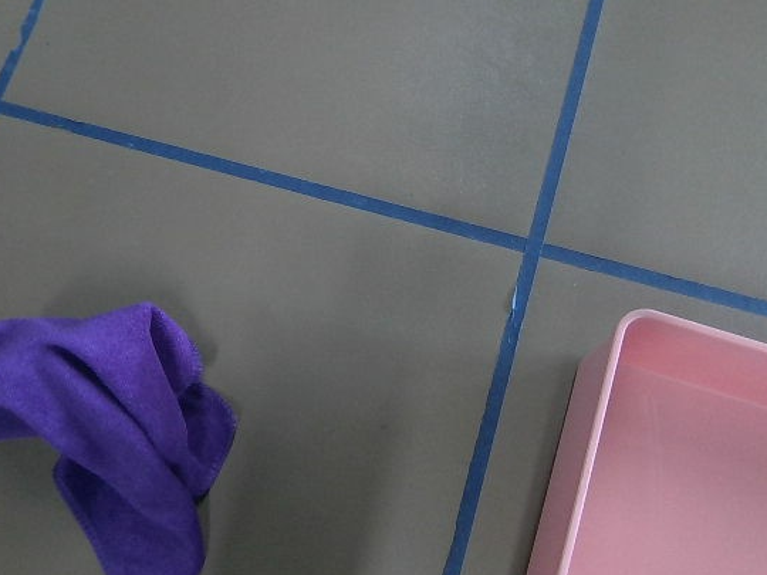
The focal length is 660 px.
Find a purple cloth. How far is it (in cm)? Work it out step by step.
Position in the image: (101, 429)
Edge pixels: (7, 320), (199, 515)
Span in the image = √((199 − 7)² + (515 − 320)²) = 274 px
Actual span ≈ 15.7 cm
Distance = focal length × actual span ÷ span in the image = 660 × 15.7 ÷ 274 = 37.8 cm
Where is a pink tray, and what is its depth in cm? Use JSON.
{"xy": [682, 472], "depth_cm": 39.4}
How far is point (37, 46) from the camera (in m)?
0.492
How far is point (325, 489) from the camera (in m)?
0.406
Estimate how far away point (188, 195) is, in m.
0.457
